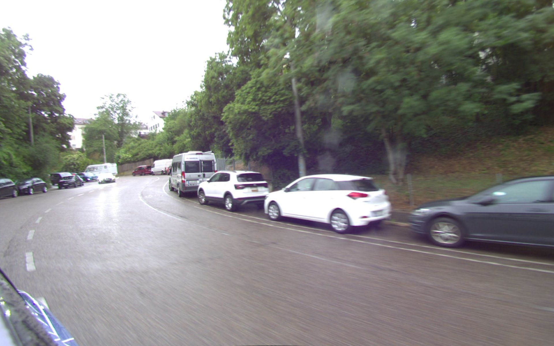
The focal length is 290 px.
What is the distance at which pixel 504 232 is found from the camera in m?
5.21

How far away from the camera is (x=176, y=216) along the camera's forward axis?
409 inches

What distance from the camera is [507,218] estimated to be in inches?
202

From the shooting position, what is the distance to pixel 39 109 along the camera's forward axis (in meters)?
35.2

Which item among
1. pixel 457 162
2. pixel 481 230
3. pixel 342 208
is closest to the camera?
pixel 481 230

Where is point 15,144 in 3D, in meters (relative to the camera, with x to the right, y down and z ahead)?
(-29.52, -3.12, 33.05)

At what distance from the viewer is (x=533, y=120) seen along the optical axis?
651 inches

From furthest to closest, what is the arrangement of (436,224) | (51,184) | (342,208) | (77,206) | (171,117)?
(171,117)
(51,184)
(77,206)
(342,208)
(436,224)

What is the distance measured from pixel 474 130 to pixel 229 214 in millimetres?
16453

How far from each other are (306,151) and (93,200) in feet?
40.8

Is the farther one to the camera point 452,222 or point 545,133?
point 545,133

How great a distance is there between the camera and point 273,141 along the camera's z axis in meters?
15.1

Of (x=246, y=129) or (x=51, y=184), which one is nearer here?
(x=246, y=129)

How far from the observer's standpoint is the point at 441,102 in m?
7.96

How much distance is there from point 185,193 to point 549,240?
1442cm

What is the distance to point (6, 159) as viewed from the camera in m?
27.3

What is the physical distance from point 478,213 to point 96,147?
9081 cm

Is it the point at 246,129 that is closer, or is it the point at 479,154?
the point at 246,129

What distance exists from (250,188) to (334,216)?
4.49 meters

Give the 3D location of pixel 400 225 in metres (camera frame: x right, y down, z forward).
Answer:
(3.64, 1.47, 8.24)

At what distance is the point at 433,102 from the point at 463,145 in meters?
9.80

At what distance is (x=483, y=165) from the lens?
45.6ft

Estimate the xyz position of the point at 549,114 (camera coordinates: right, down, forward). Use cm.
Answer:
(1706, -344, 1774)
